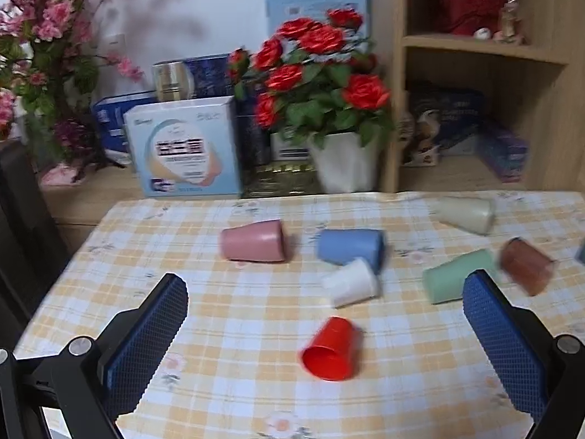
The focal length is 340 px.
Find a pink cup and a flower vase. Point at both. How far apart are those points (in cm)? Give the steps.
Pink cup: at (256, 241), depth ≈ 54.3 cm
Flower vase: at (345, 166), depth ≈ 72.0 cm
Difference in the image plane ≈ 20.1 cm
Depth difference = 72.0 - 54.3 = 17.7 cm
Distance = √(difference in the image plane² + depth difference²) = √(20.1² + 17.7²) = 26.8 cm
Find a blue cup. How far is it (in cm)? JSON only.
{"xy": [335, 246], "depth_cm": 53.7}
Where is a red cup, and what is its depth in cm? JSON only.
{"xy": [323, 361], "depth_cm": 38.4}
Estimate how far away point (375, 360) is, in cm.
39.5
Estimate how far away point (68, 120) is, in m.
0.88
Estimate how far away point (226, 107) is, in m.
0.73
